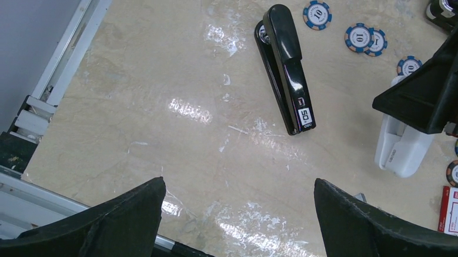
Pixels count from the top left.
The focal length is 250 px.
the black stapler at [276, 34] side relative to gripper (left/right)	right
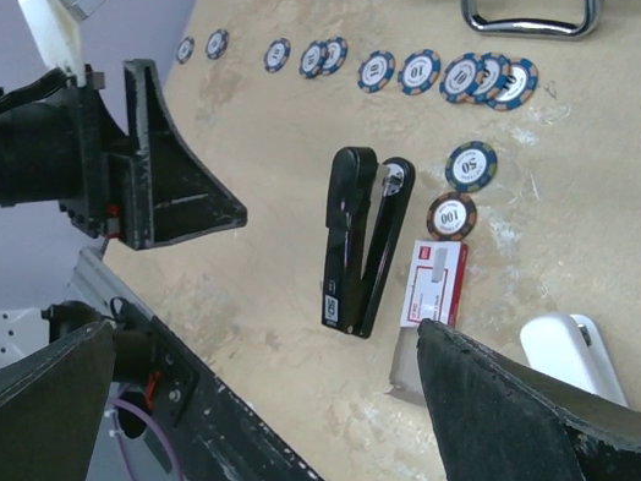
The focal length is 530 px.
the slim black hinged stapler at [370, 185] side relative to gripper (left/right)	right
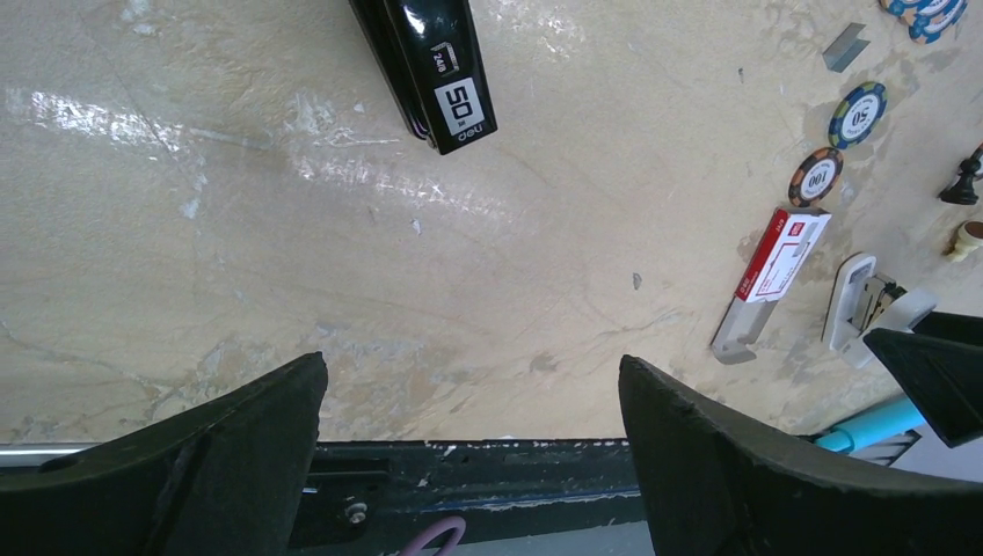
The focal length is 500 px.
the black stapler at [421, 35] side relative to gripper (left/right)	left
